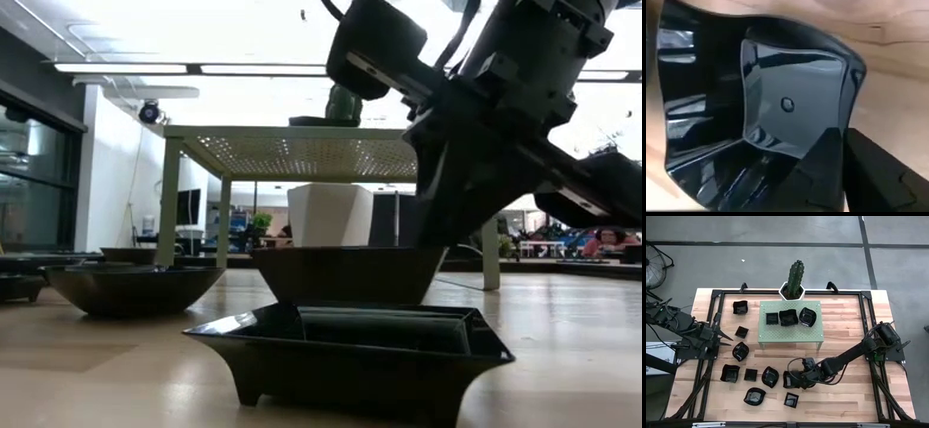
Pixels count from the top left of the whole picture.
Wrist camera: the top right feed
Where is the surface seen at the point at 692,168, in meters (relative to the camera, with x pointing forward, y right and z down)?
(0.145, -0.041, 0.027)

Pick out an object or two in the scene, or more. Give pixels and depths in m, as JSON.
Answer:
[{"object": "wavy-edged square plate", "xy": [744, 118], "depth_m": 0.133}]

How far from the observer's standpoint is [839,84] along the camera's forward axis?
0.110m

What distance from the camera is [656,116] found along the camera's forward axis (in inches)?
8.13

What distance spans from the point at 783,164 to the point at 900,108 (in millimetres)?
51

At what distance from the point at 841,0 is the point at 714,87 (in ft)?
0.203

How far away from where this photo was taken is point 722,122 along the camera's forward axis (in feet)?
0.451

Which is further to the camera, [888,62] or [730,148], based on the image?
[730,148]

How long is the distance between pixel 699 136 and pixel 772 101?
0.039 m

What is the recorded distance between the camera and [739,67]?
0.128 m

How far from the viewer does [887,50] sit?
0.113 m

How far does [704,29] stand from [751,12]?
24 millimetres

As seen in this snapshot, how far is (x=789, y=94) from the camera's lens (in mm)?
120

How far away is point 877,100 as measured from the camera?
0.121 metres

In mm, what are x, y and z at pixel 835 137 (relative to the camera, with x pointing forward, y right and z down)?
(95, 14, 9)

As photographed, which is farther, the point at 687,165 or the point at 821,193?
the point at 687,165

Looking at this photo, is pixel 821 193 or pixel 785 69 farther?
pixel 785 69

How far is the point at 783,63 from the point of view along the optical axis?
11.8 centimetres
